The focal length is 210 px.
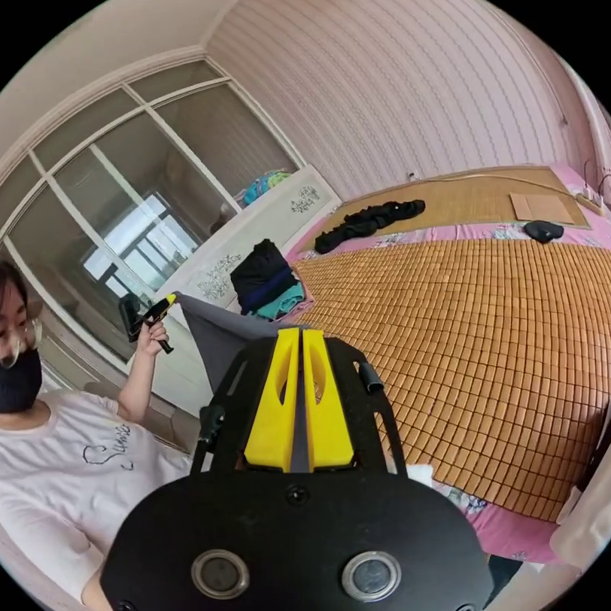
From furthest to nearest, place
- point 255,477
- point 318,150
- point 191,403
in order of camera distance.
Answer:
point 318,150
point 191,403
point 255,477

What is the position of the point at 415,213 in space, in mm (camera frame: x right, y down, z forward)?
(649, -556, 1101)

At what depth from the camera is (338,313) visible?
88.1 cm

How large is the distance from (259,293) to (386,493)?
982mm

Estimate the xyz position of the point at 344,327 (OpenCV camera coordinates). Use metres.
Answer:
(0.150, 0.084, 0.802)

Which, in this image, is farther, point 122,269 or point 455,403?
point 122,269

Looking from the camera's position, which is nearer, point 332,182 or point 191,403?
point 191,403

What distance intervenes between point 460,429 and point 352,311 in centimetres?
58.0

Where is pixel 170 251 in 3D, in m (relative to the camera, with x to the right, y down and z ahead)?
(-0.977, -0.415, 1.333)

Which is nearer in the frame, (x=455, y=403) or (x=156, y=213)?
(x=455, y=403)

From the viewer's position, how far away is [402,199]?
1364mm

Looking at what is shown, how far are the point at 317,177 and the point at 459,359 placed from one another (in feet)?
6.846

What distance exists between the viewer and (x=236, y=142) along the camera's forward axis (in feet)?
5.412

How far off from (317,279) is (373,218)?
552 millimetres

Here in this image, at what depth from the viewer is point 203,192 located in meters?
1.450

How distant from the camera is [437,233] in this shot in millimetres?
872

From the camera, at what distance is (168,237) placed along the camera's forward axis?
1316 mm

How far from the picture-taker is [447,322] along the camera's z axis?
550mm

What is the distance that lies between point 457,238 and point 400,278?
338 mm

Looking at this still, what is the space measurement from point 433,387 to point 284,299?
69.8cm

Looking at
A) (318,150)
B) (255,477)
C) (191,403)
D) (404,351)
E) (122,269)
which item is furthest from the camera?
(318,150)

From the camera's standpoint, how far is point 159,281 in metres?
1.281

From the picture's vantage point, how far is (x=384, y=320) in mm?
707
